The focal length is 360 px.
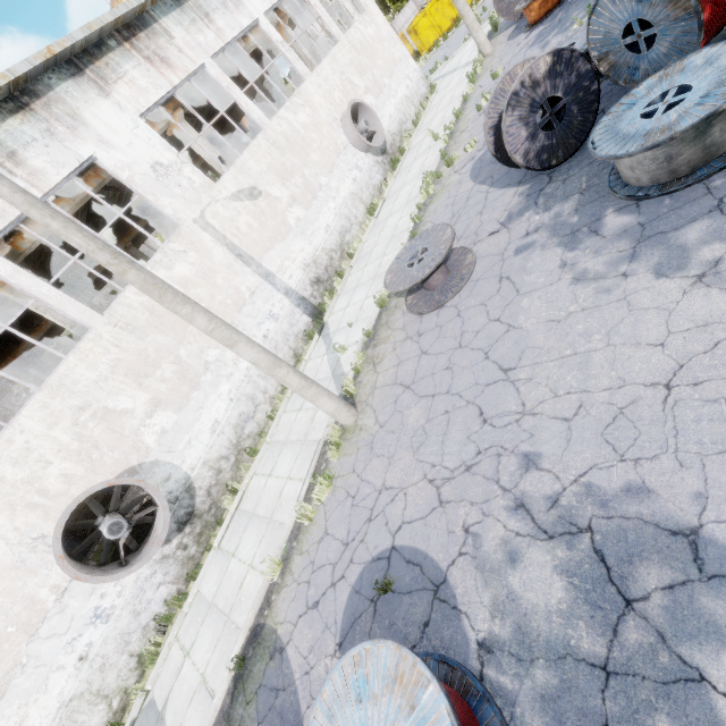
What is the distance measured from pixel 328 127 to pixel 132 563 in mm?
17235

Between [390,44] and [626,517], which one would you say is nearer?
[626,517]

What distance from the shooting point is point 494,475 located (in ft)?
16.6

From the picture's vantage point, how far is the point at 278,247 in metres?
13.2

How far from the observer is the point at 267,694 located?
226 inches

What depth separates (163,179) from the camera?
432 inches

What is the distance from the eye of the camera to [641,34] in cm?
666

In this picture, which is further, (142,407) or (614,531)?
(142,407)

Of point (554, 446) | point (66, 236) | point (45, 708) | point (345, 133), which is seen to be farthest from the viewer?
point (345, 133)

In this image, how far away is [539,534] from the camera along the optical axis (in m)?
4.22

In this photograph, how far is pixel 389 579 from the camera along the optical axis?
5324 mm

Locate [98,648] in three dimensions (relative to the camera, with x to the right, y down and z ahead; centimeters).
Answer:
(-600, 647, 823)

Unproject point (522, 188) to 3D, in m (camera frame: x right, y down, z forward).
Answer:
(3.81, -4.16, 8.68)

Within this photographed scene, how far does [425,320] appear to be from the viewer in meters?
8.49

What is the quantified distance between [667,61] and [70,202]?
15961mm

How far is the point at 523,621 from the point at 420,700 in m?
1.34

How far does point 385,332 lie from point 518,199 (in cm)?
447

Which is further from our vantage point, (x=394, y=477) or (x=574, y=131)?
(x=574, y=131)

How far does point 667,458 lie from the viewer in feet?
12.3

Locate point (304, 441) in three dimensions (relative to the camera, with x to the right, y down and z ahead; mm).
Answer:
(-1515, 2045, 9414)

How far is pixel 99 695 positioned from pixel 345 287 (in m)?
12.9

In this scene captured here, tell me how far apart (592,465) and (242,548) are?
7845 mm

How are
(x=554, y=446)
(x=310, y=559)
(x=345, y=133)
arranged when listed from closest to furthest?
(x=554, y=446)
(x=310, y=559)
(x=345, y=133)
